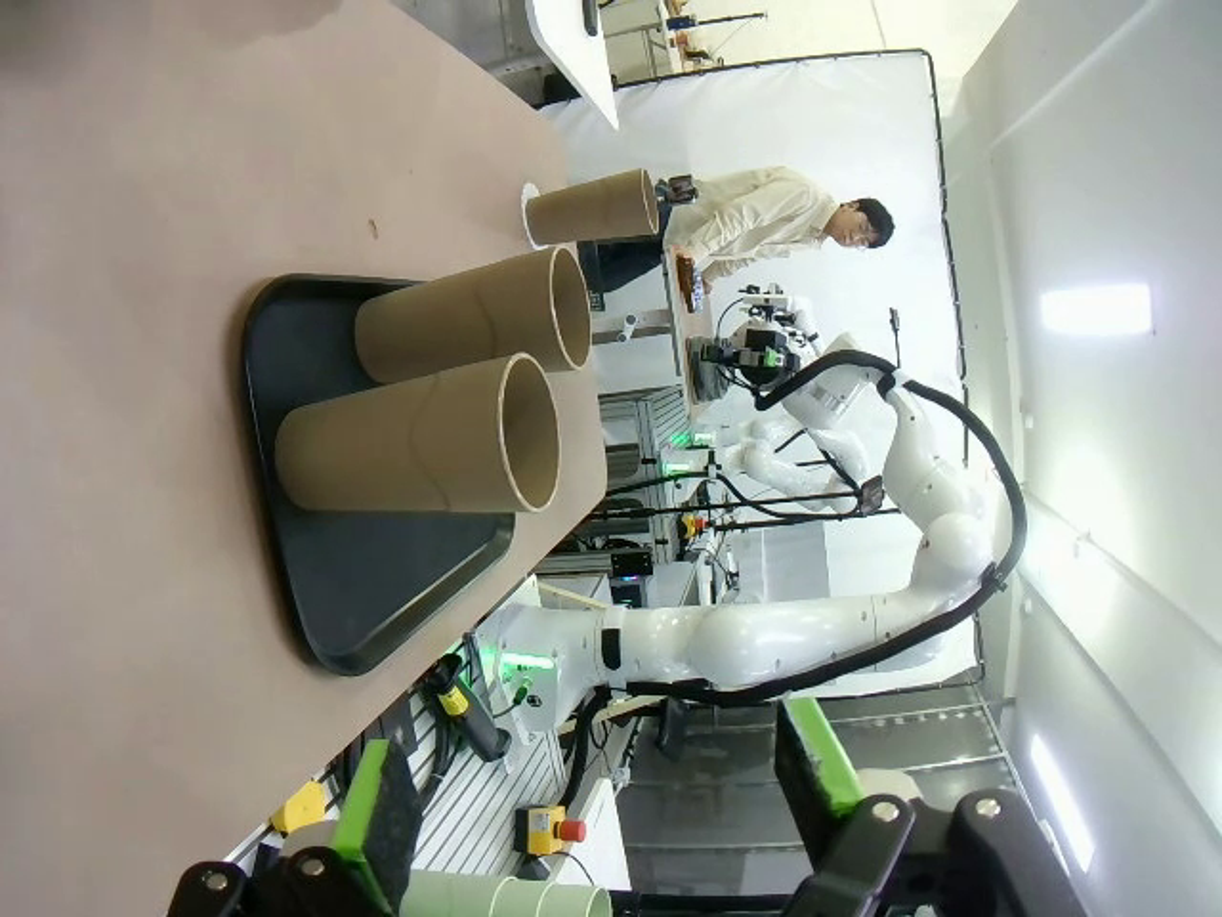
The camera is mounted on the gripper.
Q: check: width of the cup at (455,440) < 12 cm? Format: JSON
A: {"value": true}
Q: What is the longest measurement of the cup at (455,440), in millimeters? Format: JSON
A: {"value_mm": 173}
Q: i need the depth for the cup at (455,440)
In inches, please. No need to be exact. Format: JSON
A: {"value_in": 13}
